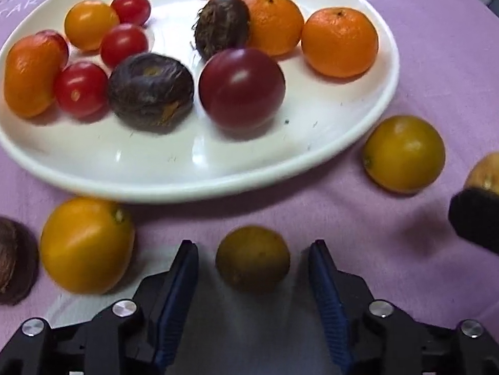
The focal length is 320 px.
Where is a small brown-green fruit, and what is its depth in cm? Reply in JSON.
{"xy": [252, 258], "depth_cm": 10.7}
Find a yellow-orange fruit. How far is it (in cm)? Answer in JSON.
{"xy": [404, 152], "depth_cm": 12.8}
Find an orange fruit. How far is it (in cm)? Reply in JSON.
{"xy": [85, 244], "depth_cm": 9.1}
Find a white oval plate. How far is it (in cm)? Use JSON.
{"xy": [135, 162], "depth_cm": 13.9}
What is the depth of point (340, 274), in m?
0.095
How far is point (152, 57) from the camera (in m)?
0.146
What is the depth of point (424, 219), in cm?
13.9
